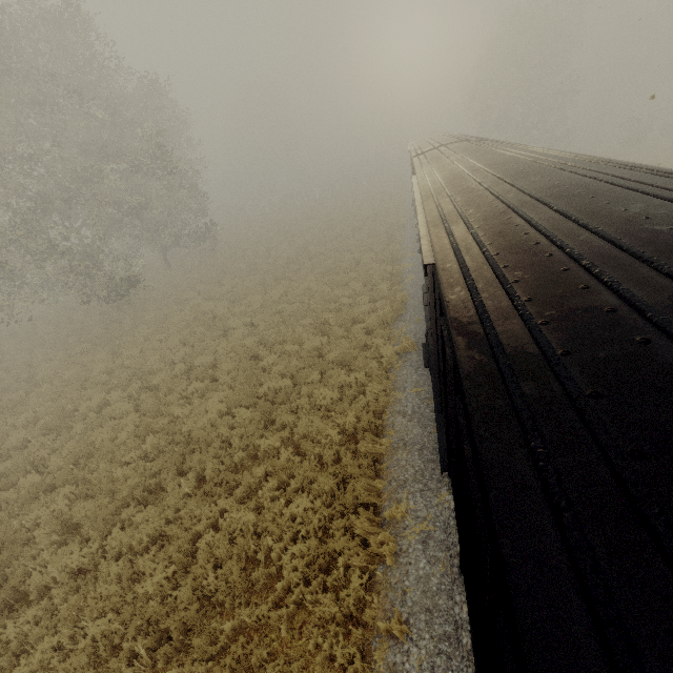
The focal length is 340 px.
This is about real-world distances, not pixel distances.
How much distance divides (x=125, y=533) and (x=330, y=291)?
1278 centimetres

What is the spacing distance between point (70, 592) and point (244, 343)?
8.58 m

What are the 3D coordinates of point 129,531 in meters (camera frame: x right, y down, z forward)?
(-4.57, 4.31, 7.44)

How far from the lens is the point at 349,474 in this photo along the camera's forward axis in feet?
24.5

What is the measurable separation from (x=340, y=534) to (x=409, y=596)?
5.43ft

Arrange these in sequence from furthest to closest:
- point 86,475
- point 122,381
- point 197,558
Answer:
point 122,381 > point 86,475 > point 197,558

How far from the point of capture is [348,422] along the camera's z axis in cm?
881

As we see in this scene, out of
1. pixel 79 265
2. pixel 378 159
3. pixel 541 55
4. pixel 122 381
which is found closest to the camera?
pixel 122 381

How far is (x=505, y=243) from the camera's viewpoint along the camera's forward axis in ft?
11.0

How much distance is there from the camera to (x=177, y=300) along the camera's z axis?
804 inches

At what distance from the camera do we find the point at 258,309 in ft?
54.7

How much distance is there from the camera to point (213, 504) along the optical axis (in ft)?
25.1

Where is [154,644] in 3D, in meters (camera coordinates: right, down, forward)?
(-3.09, 5.20, 5.69)

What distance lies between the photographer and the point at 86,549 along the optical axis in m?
7.11

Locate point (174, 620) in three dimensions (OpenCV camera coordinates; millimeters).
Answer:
(-2804, 4910, 5809)

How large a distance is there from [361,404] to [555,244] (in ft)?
23.9

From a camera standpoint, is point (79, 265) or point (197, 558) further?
point (79, 265)

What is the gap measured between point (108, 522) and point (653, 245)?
10591mm

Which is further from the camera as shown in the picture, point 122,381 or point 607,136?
point 607,136

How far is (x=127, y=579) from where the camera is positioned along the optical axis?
273 inches

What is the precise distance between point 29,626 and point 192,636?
3294 millimetres
